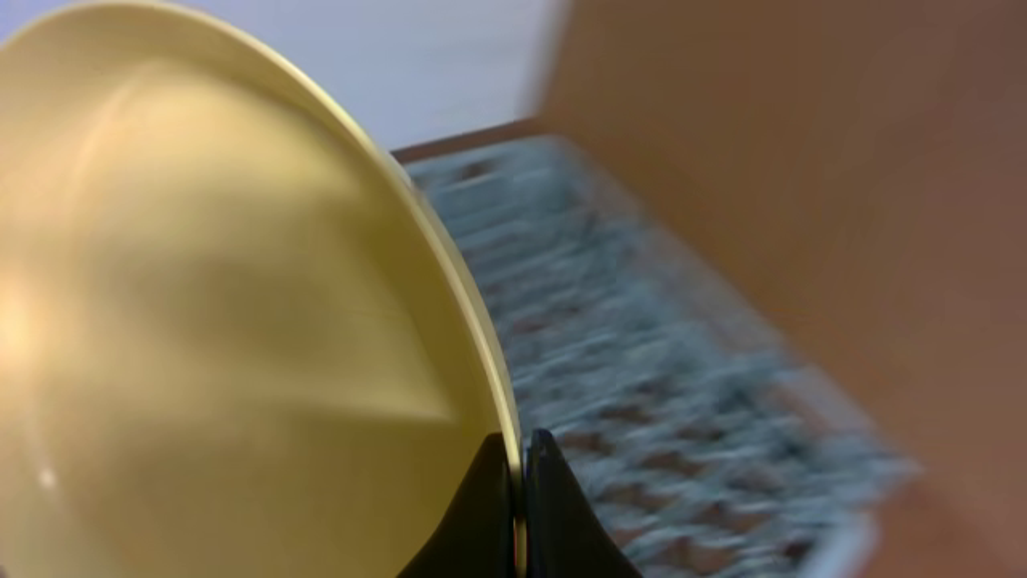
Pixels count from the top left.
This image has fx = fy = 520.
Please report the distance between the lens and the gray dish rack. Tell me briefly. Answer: Close to 47 cm.
